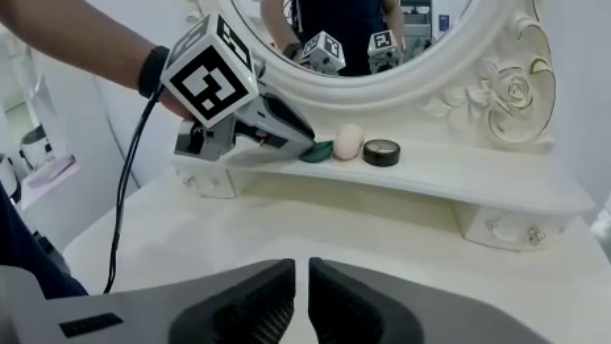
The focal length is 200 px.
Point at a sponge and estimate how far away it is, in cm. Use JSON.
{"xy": [349, 141], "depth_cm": 25.7}
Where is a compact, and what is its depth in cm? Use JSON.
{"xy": [379, 154], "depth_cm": 24.0}
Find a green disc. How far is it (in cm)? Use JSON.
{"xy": [320, 152], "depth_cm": 27.4}
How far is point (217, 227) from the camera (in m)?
0.31
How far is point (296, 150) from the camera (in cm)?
27.0
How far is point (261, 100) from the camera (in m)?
0.23
